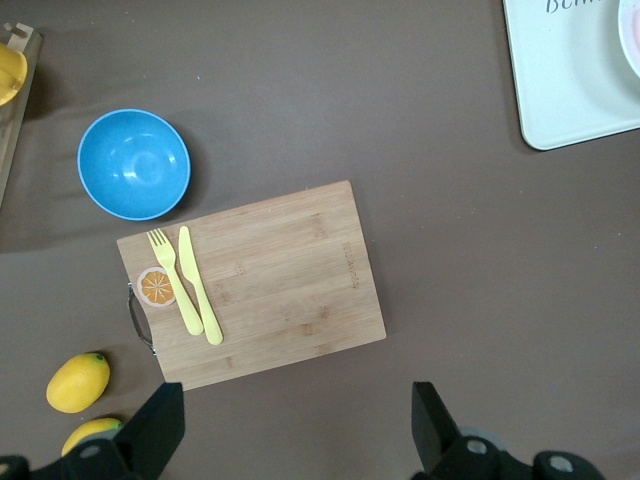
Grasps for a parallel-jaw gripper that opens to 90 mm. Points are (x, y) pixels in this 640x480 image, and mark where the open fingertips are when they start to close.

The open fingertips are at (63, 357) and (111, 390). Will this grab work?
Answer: Yes

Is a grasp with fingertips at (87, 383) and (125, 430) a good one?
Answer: No

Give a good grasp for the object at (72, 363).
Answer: [[60, 357], [107, 399]]

